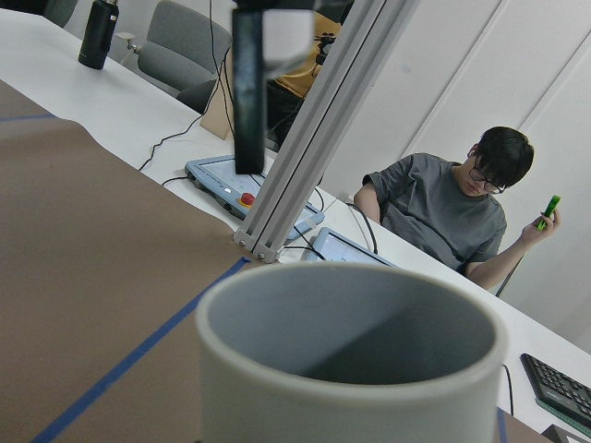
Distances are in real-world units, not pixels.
Point (92, 421) and point (152, 418) are 45 mm apart.
The photo places point (335, 256) at a depth of 906 mm.
The estimated depth of point (481, 246) from the camera is 1559 mm.
In this image, the depth of point (543, 401) is roughly 858 mm.
